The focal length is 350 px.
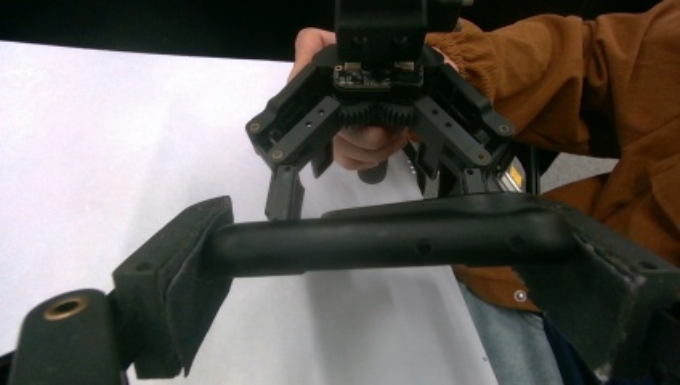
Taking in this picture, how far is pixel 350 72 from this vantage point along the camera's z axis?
18.6cm

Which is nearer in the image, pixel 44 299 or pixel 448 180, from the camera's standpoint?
pixel 448 180

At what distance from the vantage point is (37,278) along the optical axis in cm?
21.2

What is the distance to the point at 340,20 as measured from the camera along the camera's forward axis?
0.164 meters

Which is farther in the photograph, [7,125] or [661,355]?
[7,125]

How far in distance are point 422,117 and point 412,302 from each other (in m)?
0.129

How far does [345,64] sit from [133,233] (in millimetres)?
188

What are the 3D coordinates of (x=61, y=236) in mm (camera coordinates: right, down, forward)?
(-190, 30, 235)

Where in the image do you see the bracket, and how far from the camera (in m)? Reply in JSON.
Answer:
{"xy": [385, 239], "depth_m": 0.075}

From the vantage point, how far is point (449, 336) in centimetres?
22.3

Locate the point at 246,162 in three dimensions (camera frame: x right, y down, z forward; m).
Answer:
(-0.087, -0.027, 0.320)

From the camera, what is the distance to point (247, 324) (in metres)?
0.210

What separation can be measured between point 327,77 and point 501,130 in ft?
0.308

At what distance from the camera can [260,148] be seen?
0.586ft

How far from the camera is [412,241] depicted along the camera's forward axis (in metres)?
0.074

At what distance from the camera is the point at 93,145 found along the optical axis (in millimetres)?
308

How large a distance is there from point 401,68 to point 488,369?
0.185 m

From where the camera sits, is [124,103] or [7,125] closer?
[7,125]
